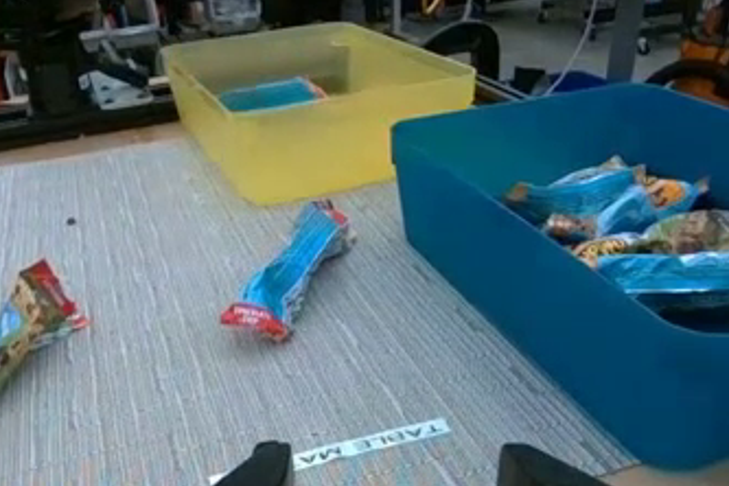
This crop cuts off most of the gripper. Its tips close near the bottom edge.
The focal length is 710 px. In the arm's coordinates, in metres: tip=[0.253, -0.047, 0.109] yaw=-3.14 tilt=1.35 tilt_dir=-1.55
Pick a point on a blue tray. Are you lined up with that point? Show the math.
Blue tray: at (708, 388)
Going straight down, the gripper lands: below the image
Error right in the image ≈ 0.111 m
Error up in the image ≈ 0.111 m
Image right, in the arm's axes = (cos(yaw), sin(yaw)) = (cos(-3.14), sin(-3.14)) = (-1.000, -0.002)
Image up, in the arm's axes = (-sin(yaw), cos(yaw)) = (0.002, -1.000)
Move = error right × image right + error up × image up = 0.111 × (-1.000, -0.002) + 0.111 × (0.002, -1.000) = (-0.111, -0.111) m
New position = tip + move = (0.253, -0.047) + (-0.111, -0.111) = (0.142, -0.158) m
Distance to move = √((-0.111)² + (-0.111)²) = 0.157 m
Lined up (within 0.02 m)? 0.157 ≥ 0.02, so no
